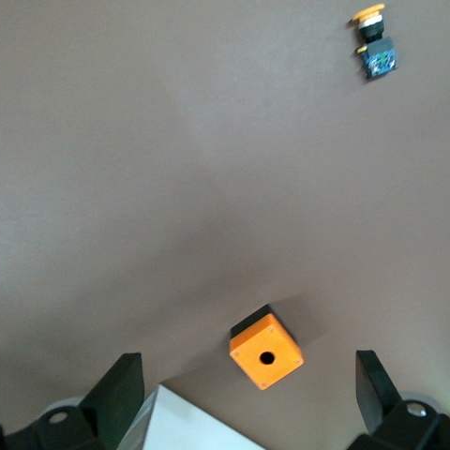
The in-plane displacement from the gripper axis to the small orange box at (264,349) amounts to 3 millimetres to the right and 142 millimetres down.
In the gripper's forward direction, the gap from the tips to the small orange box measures 310 millimetres.
